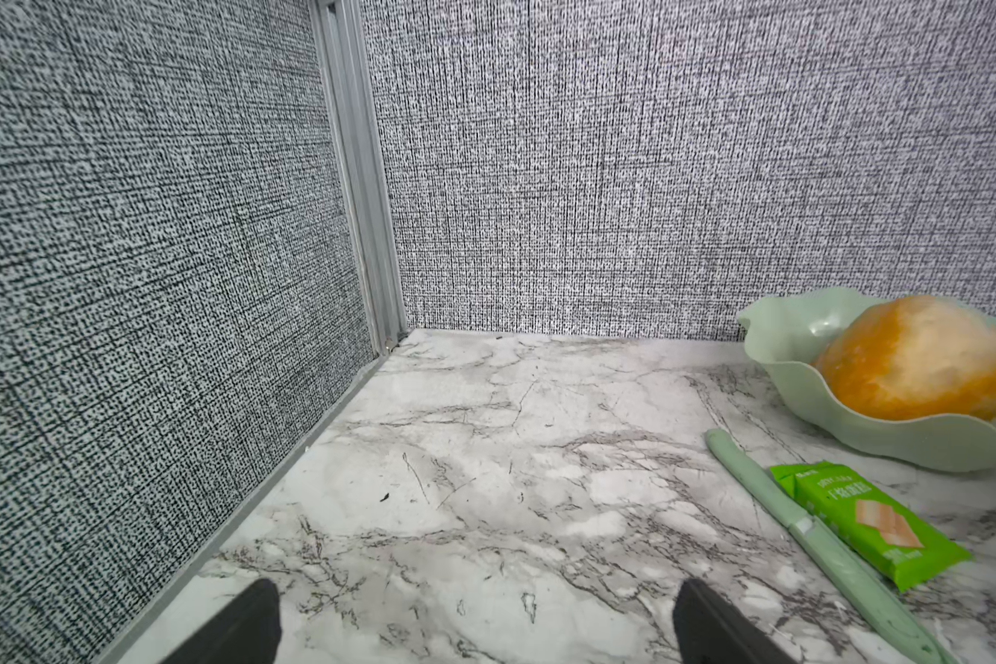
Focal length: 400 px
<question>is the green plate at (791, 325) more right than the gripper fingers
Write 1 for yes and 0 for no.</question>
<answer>1</answer>
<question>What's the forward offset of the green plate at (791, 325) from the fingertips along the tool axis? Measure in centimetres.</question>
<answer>28.7</answer>
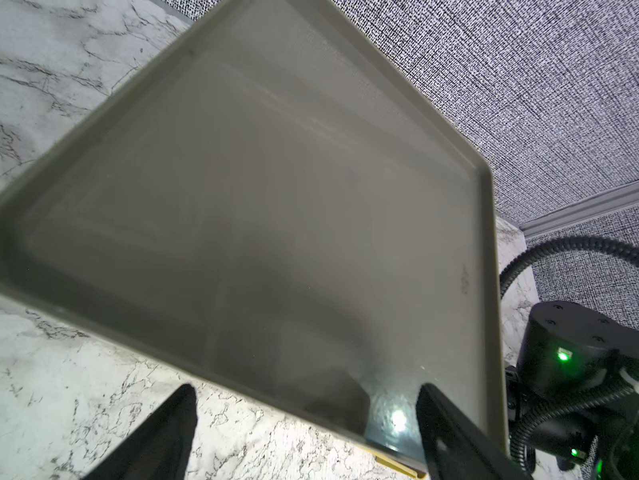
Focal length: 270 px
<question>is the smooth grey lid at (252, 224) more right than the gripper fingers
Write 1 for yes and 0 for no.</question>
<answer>0</answer>
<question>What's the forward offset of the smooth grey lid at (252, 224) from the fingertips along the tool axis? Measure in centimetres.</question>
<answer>3.7</answer>
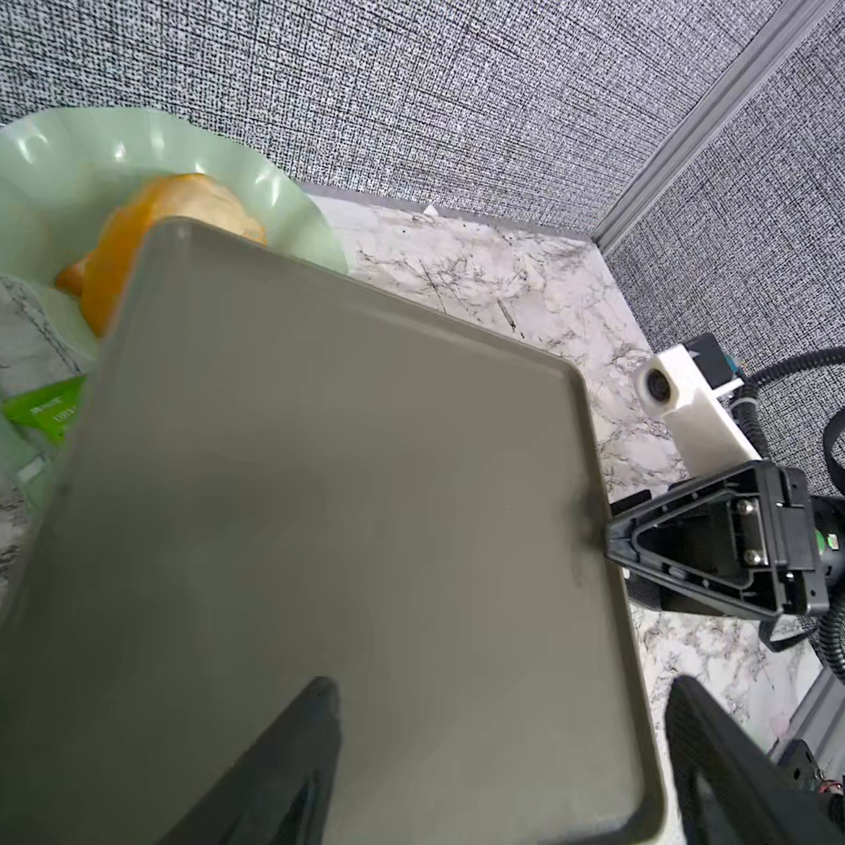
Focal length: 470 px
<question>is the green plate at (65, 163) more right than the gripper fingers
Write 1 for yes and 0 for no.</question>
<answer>0</answer>
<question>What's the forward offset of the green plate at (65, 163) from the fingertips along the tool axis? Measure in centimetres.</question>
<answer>30.6</answer>
